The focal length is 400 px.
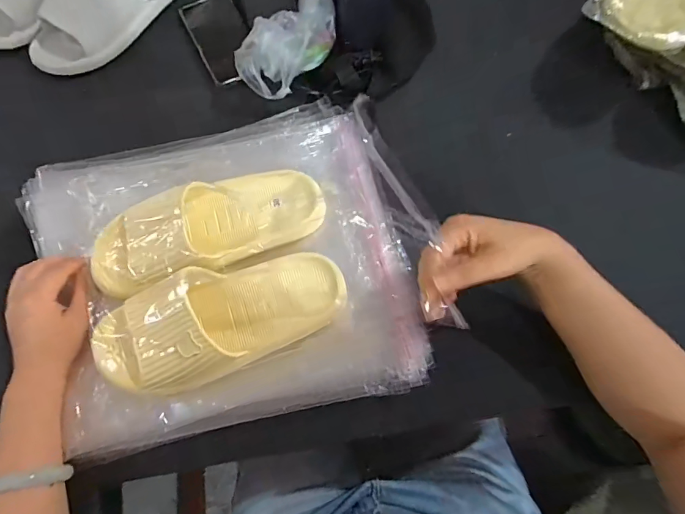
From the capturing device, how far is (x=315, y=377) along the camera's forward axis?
0.38m

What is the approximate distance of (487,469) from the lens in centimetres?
53.6

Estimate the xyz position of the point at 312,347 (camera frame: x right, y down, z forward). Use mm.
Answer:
(-31, 88, 387)

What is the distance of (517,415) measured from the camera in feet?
2.06

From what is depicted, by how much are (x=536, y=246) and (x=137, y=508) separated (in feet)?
3.96

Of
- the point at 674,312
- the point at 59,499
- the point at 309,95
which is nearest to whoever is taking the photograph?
the point at 59,499

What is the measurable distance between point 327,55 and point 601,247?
1.828 feet

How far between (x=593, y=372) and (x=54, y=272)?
1.737 ft

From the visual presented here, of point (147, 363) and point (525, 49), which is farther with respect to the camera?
point (525, 49)

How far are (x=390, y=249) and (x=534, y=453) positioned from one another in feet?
1.38

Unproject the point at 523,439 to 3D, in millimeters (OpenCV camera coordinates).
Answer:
(271, 275, 626)

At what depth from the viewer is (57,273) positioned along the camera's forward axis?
39.0cm

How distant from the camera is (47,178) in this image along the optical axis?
0.44 meters

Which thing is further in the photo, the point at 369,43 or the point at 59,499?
the point at 369,43

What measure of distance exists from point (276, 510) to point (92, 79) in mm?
663

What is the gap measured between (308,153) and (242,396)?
0.27 metres

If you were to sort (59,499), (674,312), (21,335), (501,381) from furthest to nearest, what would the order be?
(674,312) > (501,381) > (21,335) > (59,499)

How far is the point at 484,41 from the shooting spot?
1.753 feet

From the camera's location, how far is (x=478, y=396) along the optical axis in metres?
0.67

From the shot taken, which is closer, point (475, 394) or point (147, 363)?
point (147, 363)

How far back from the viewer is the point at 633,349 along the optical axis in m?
0.35

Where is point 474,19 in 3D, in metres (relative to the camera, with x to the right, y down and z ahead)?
(0.174, -0.319, 0.549)

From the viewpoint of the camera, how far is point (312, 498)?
19.81 inches
